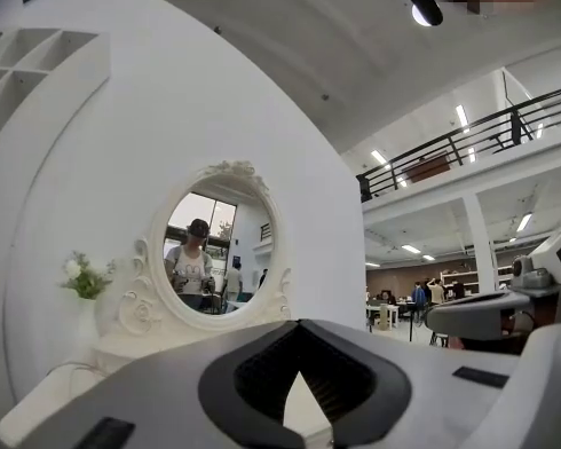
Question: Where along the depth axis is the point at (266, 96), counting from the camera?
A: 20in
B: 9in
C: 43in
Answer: C

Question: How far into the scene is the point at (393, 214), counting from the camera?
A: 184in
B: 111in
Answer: B

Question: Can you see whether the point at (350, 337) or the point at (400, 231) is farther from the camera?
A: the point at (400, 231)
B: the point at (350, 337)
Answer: A

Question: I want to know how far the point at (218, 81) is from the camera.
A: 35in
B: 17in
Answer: A

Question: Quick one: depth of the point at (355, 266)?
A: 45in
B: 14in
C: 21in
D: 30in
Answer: A

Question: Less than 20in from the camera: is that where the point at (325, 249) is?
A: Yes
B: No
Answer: B

